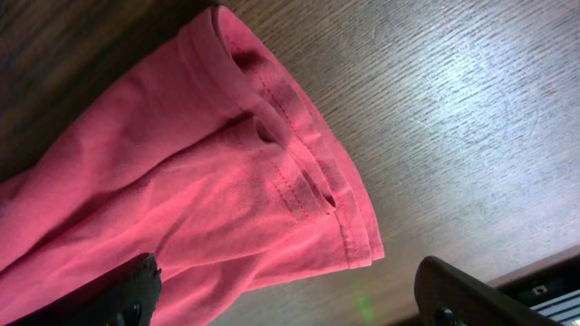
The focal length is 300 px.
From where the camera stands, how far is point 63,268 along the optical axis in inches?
5.98

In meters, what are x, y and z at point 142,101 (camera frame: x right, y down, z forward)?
(-0.058, -0.024, 0.117)

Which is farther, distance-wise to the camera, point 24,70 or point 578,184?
point 578,184

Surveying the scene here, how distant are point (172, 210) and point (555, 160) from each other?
22.4 cm

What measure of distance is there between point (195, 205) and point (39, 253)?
8.2 cm

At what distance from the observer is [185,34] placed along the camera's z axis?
0.11 meters

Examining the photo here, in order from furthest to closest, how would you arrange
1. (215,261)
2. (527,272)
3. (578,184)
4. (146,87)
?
(527,272)
(578,184)
(215,261)
(146,87)

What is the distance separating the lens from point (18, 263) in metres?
0.15

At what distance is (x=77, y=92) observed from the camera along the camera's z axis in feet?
0.41

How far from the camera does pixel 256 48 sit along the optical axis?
11.6 cm

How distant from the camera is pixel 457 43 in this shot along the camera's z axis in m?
0.13

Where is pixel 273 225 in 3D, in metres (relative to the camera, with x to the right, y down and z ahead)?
(-0.007, 0.034, 0.155)

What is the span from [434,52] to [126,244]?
179mm

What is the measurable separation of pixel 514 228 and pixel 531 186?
41 mm

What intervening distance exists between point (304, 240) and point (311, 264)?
27mm

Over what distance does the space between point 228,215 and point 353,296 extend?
0.478 feet

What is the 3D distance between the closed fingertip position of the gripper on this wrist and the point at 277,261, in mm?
91

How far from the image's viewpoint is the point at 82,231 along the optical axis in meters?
0.14

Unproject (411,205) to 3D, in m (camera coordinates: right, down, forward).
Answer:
(0.079, 0.027, 0.185)

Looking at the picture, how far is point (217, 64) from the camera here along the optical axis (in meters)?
0.11

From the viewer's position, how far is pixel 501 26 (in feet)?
0.42

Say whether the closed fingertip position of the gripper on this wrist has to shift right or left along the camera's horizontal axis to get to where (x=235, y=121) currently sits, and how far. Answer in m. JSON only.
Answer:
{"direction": "left", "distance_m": 0.021}

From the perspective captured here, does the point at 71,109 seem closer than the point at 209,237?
Yes

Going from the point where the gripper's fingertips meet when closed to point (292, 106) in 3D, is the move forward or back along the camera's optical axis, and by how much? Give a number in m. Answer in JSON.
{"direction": "forward", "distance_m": 0.028}

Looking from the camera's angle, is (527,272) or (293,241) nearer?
(293,241)

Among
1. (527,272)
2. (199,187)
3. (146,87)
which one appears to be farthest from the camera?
(527,272)

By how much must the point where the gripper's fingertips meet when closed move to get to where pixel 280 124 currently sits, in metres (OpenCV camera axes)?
(-0.003, -0.050, 0.028)
